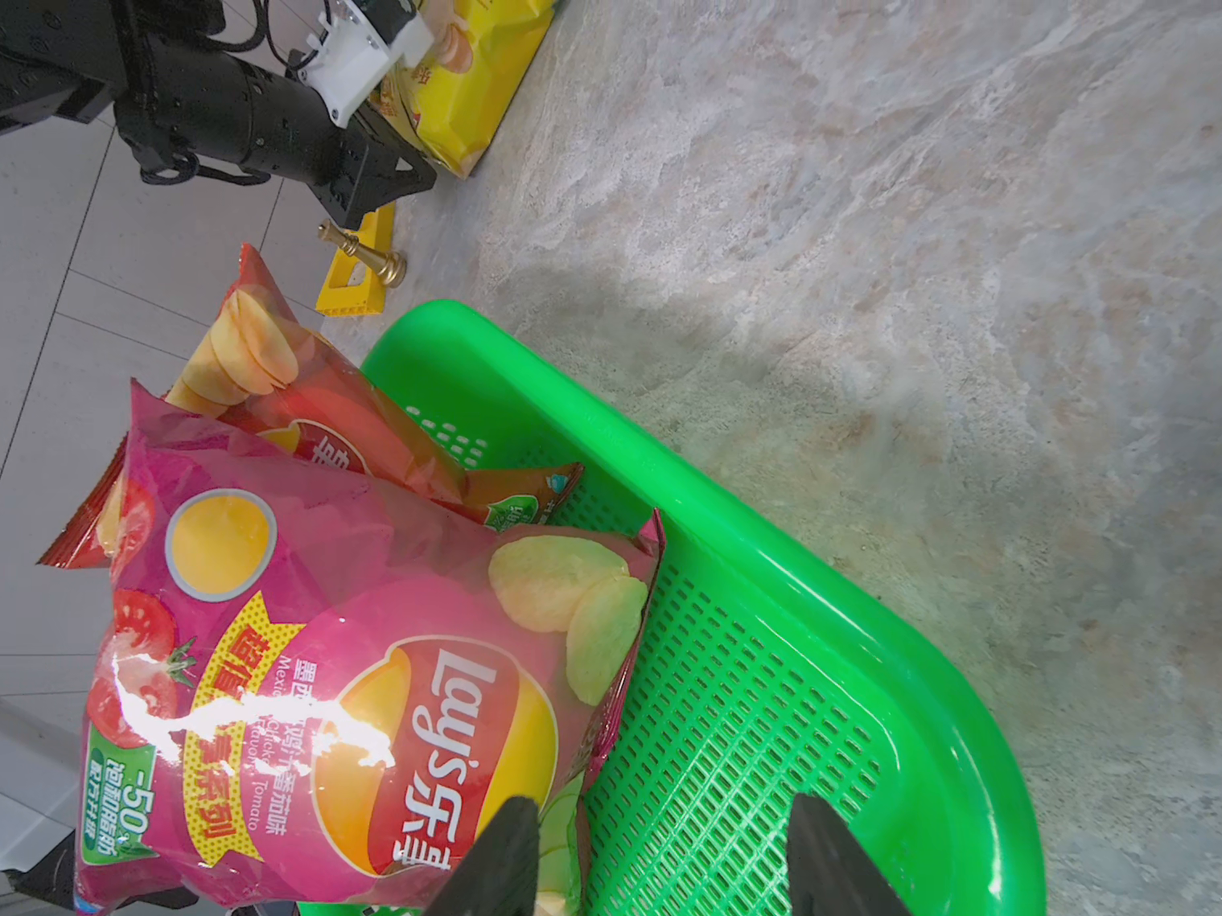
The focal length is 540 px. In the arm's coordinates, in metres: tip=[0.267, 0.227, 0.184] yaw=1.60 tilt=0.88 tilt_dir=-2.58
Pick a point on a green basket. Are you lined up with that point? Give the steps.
Green basket: at (790, 688)
Where the gripper would land if it went straight down: (866, 730)
Gap right in the picture ≈ -0.034 m
Gap up in the picture ≈ 0.016 m
Picture right, in the arm's axes = (cos(yaw), sin(yaw)) = (cos(1.60), sin(1.60)) = (-0.029, 1.000)
Picture up, in the arm's axes = (-sin(yaw), cos(yaw)) = (-1.000, -0.029)
Move = gap right * picture right + gap up * picture up = -0.034 * (-0.029, 1.000) + 0.016 * (-1.000, -0.029) = (-0.015, -0.034) m
Goal = tip + move = (0.267, 0.227) + (-0.015, -0.034) = (0.252, 0.193) m
Distance to move = sqrt((-0.015)^2 + (-0.034)^2) = 0.037 m
Lined up (within 0.02 m)? 0.037 >= 0.02, so no
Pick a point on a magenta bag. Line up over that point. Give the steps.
Magenta bag: at (366, 665)
Where the gripper would land if it went straight down: (866, 730)
Gap right in the picture ≈ -0.144 m
Gap up in the picture ≈ 0.025 m
Picture right, in the arm's axes = (cos(yaw), sin(yaw)) = (cos(1.60), sin(1.60)) = (-0.029, 1.000)
Picture up, in the arm's axes = (-sin(yaw), cos(yaw)) = (-1.000, -0.029)
Move = gap right * picture right + gap up * picture up = -0.144 * (-0.029, 1.000) + 0.025 * (-1.000, -0.029) = (-0.021, -0.145) m
Goal = tip + move = (0.267, 0.227) + (-0.021, -0.145) = (0.246, 0.082) m
Distance to move = sqrt((-0.021)^2 + (-0.145)^2) = 0.147 m
Lined up to begin with (within 0.02 m)? 0.147 >= 0.02, so no
